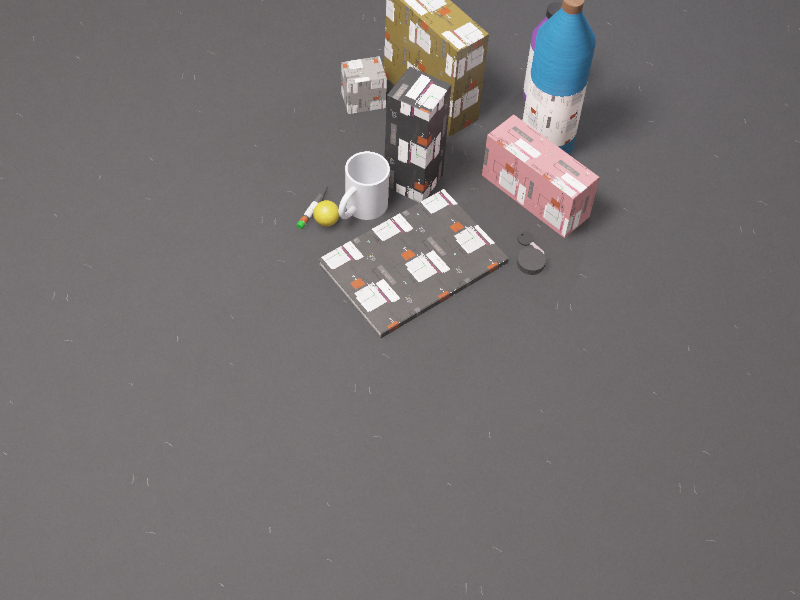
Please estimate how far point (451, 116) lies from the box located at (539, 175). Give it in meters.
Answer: around 0.20 m
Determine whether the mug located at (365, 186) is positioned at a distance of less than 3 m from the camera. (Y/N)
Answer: Y
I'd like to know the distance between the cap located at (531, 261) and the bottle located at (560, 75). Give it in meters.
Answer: around 0.28 m
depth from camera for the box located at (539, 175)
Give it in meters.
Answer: around 2.01 m
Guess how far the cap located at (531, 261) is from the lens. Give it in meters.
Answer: around 2.02 m
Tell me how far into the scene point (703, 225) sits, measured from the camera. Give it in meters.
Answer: around 2.09 m
